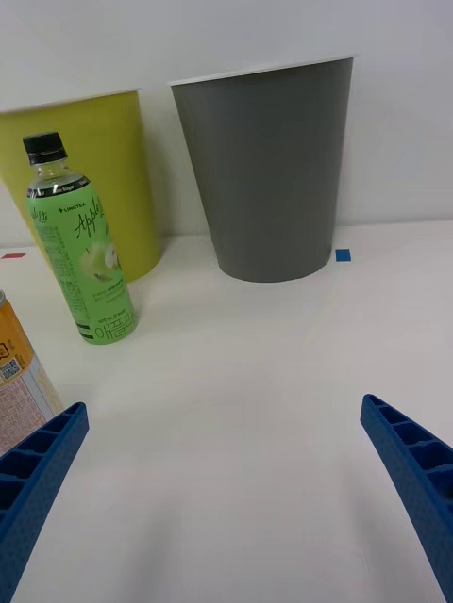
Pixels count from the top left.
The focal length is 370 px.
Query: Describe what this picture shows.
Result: Between the blue fingers of a gripper, a white surface holds a yellow-green bin, a gray bin, a green apple drink bottle with a black cap, and a partly visible orange and white can at the left edge.
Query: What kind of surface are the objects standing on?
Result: They are standing on a smooth, plain white surface.
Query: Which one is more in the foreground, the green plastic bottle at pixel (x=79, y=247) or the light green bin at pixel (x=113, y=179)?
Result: The green plastic bottle
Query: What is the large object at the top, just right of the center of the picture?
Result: It is a dark gray bin that is wider at the top than at the bottom.
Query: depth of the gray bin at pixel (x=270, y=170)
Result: 380 mm
